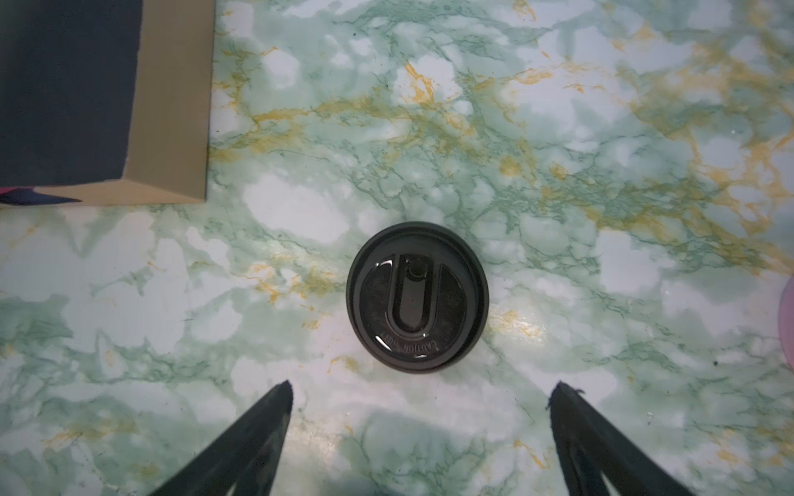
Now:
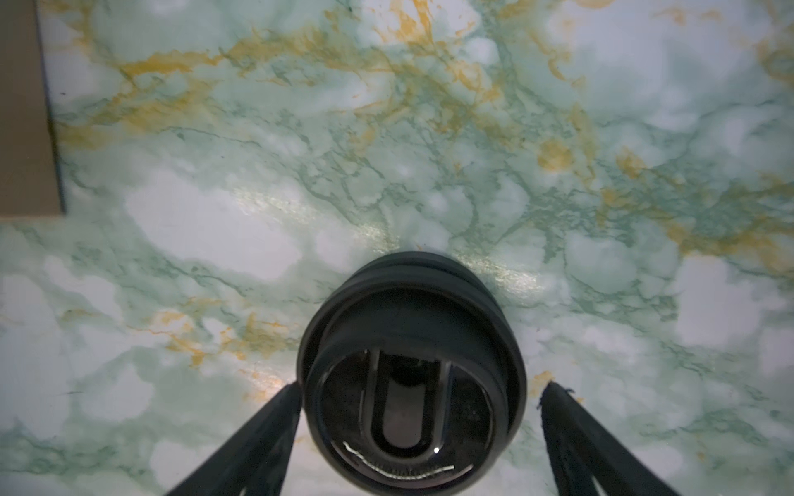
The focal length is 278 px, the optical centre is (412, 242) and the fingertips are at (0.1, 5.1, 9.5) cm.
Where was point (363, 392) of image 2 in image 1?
[388, 287]
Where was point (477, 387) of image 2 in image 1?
[456, 282]
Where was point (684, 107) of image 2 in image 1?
[589, 138]
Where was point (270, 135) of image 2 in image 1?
[335, 154]
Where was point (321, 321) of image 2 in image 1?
[363, 254]
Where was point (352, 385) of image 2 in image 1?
[381, 284]
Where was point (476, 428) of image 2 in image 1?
[455, 312]
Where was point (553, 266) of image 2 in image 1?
[512, 236]
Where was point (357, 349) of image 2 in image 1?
[387, 255]
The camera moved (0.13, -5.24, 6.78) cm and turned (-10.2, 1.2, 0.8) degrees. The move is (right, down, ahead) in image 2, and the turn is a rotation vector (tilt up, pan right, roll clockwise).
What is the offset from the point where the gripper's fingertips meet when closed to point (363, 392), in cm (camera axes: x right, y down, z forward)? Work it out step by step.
Match in image 1: (388, 287)
Lens distortion: small
Corrected for the turn = (388, 287) rotated by (10.2, -1.2, -0.8) degrees = (383, 238)
Disparity in y = 238 - 392 = -154 px
Pixels from centre = 238 - 242 = -4 px
Depth = (focal length · move down - pixels from centre · move ahead) / disparity = (278 · (-5.24) - (-4) · 6.78) / (-154) = (-1456.72 - (-27.12)) / (-154) = -1429.6 / (-154) = 9.3 cm
Right of the camera ≈ -1.6 cm
Down from the camera ≈ 4.7 cm
Offset = (right, down, depth) - fingertips = (-1.6, 4.7, 9.3) - (0.1, 5.1, 9.5) = (-1.7, -0.4, -0.2) cm
Would closing now pinch that exact spot? yes
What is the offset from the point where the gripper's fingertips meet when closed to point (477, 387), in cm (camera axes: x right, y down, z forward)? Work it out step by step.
Match in image 1: (456, 282)
Lens distortion: small
Corrected for the turn = (456, 282) rotated by (10.2, -1.2, -0.8) degrees = (450, 232)
Disparity in y = 232 - 387 = -155 px
Pixels from centre = 232 - 242 = -10 px
Depth = (focal length · move down - pixels from centre · move ahead) / disparity = (278 · (-5.24) - (-10) · 6.78) / (-155) = (-1456.72 - (-67.8)) / (-155) = -1388.92 / (-155) = 9.0 cm
Right of the camera ≈ 2.1 cm
Down from the camera ≈ 4.4 cm
Offset = (right, down, depth) - fingertips = (2.1, 4.4, 9.0) - (0.1, 5.1, 9.5) = (2.0, -0.7, -0.5) cm
Would closing now pinch that exact spot? maybe
